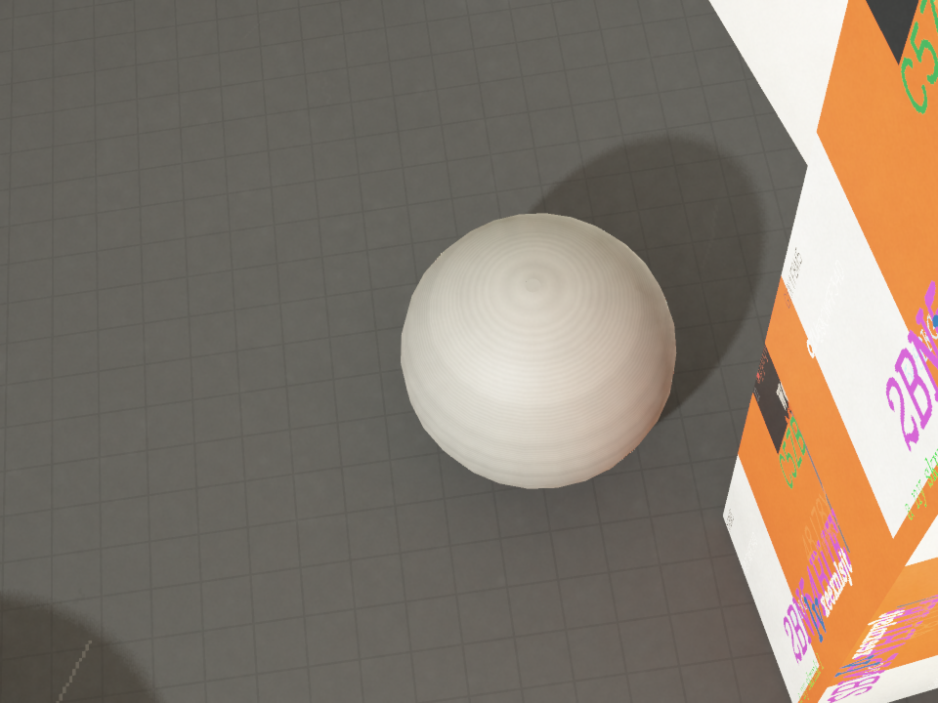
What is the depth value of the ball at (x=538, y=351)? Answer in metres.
0.27 m
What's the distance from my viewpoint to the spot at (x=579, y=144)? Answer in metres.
0.36 m
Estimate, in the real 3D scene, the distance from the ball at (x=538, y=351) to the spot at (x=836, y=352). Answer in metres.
0.08 m
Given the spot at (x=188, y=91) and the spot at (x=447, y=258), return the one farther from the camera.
the spot at (x=188, y=91)
